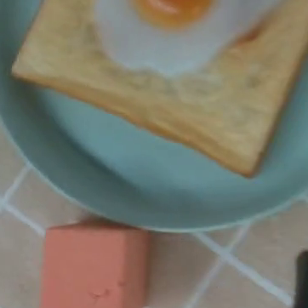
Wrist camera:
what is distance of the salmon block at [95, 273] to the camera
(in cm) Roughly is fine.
31 centimeters
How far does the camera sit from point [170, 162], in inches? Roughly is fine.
13 inches
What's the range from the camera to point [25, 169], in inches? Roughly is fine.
14 inches
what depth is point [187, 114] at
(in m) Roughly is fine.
0.32 meters
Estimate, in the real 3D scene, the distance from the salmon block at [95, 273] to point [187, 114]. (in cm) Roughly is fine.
7 centimeters
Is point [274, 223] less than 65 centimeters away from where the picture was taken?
yes
